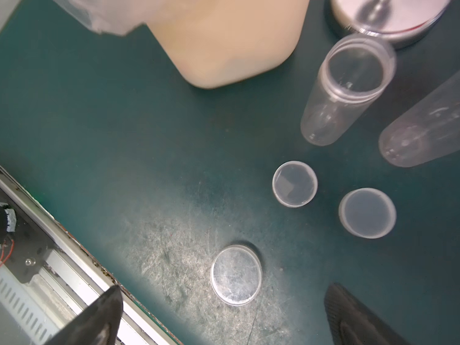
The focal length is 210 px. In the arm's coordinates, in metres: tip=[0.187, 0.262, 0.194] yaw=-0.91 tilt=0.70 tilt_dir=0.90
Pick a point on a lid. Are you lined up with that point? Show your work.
Lid: at (236, 269)
Going straight down, the gripper lands at: (250, 251)
Gap right in the picture: about -0.018 m
Gap up in the picture: about -0.021 m
Picture right, in the arm's axes = (cos(yaw), sin(yaw)) = (cos(-0.91), sin(-0.91)) = (0.614, -0.790)
Picture up, in the arm's axes = (-sin(yaw), cos(yaw)) = (0.790, 0.614)
Move = gap right * picture right + gap up * picture up = -0.018 * (0.614, -0.790) + (-0.021) * (0.790, 0.614) = (-0.028, 0.001) m
New position = tip + move = (0.187, 0.262) + (-0.028, 0.001) = (0.159, 0.263) m
Length of the move = sqrt((-0.028)^2 + 0.001^2) = 0.028 m
Lined up (within 0.02 m)? 0.028 >= 0.02, so no
